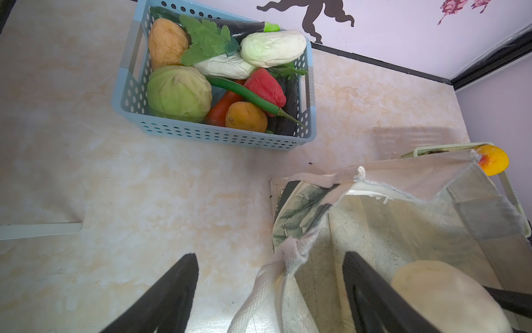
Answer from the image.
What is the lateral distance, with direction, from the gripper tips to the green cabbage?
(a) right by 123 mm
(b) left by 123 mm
b
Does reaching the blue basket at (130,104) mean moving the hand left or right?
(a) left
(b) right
a
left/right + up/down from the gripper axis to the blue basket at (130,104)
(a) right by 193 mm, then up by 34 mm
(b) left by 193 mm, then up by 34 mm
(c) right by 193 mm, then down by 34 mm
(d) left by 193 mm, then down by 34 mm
b
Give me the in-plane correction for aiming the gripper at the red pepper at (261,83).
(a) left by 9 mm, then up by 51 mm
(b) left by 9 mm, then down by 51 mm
a
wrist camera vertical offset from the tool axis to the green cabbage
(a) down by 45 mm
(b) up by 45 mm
b
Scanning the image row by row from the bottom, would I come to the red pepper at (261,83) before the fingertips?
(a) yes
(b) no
b
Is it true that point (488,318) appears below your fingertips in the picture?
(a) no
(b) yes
b
